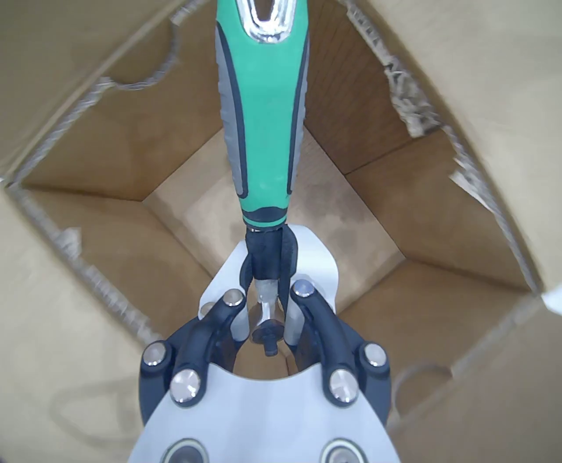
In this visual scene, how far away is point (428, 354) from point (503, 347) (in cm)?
5.5

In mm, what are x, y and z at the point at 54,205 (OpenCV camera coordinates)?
(-162, -21, 147)

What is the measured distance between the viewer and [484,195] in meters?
0.127

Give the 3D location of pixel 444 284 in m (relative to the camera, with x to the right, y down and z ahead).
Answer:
(0.181, 0.056, 0.220)

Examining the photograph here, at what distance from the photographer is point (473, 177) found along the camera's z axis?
0.125m

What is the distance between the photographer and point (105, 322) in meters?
0.130

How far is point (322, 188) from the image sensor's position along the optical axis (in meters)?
0.277

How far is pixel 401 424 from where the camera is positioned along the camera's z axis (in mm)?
153

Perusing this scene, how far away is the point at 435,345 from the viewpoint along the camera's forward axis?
0.179 m

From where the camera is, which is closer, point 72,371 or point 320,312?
point 320,312

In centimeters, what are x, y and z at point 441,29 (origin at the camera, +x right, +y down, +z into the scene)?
(9.8, -12.0, 10.8)

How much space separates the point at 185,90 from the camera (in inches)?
6.33

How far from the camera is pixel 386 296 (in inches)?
10.52

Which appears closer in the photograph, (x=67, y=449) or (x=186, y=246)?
(x=67, y=449)

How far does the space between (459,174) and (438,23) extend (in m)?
0.092

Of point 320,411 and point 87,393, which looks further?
point 87,393

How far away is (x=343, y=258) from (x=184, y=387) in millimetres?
259

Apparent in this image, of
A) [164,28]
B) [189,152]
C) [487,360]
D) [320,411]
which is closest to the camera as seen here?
[320,411]

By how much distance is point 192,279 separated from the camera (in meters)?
0.243

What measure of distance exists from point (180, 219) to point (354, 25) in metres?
0.255

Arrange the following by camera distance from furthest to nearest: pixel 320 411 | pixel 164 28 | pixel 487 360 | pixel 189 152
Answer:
pixel 189 152, pixel 487 360, pixel 164 28, pixel 320 411
